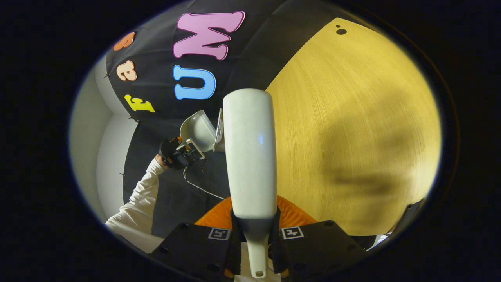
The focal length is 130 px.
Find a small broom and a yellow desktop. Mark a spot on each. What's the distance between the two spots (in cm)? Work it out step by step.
Small broom: pixel (250, 152), depth ~ 8.2 cm
Yellow desktop: pixel (352, 129), depth ~ 20.4 cm
Offset across the image ~ 22.1 cm
Depth offset = 20.4 - 8.2 = 12.2 cm
Straight-line distance = sqrt(offset across the image**2 + depth offset**2) = sqrt(22.1**2 + 12.2**2) = 25.2 cm
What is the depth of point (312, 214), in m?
0.26
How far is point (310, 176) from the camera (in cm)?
30.3
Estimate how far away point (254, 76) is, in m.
0.60
